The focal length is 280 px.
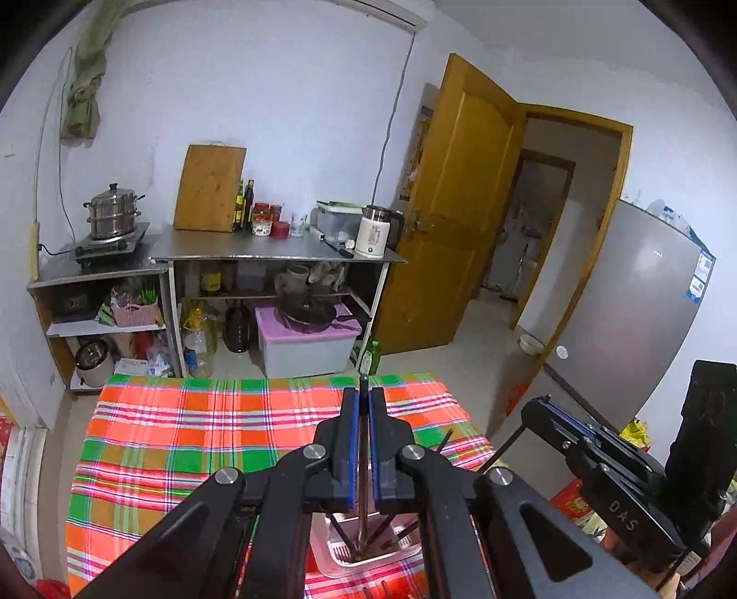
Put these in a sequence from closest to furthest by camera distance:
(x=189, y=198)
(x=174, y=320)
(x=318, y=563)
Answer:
(x=318, y=563) < (x=174, y=320) < (x=189, y=198)

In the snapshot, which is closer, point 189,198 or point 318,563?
point 318,563

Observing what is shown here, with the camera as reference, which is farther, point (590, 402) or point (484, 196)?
point (484, 196)

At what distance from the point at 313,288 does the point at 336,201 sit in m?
0.54

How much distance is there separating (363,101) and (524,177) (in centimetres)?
261.8

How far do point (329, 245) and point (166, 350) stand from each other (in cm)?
100.7

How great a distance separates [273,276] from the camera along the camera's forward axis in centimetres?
153.3

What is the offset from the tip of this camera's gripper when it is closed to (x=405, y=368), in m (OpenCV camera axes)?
(0.265, 0.277, 1.741)

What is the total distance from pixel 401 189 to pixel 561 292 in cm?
196.6

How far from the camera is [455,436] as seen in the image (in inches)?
19.81

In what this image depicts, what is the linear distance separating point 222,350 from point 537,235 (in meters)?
4.07

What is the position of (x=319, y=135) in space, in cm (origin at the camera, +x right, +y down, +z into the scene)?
(-25.4, -103.0, 129.8)

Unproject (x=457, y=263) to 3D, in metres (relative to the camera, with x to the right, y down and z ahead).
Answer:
(0.621, -0.398, 1.815)

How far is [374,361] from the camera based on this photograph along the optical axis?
1.66m

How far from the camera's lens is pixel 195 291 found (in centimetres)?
129.0

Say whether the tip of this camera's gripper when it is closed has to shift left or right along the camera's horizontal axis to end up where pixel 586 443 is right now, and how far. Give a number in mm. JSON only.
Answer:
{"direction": "right", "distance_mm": 123}

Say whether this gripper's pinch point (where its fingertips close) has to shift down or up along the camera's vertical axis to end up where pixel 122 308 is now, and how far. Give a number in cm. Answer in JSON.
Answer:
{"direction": "up", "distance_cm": 9.4}

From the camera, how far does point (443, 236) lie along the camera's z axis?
5.304ft

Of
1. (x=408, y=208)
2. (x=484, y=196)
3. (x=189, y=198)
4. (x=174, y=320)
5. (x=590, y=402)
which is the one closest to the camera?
(x=590, y=402)

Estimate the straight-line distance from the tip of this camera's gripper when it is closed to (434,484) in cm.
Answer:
6.7

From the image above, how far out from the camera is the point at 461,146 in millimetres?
1322

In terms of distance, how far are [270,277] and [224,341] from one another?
53.5 cm

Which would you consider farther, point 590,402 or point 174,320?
point 174,320

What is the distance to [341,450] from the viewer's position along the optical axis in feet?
0.27

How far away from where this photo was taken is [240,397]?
487 millimetres

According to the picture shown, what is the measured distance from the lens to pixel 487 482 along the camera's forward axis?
6.6 centimetres

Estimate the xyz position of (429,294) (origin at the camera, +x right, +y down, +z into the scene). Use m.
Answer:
(0.423, -0.183, 1.836)
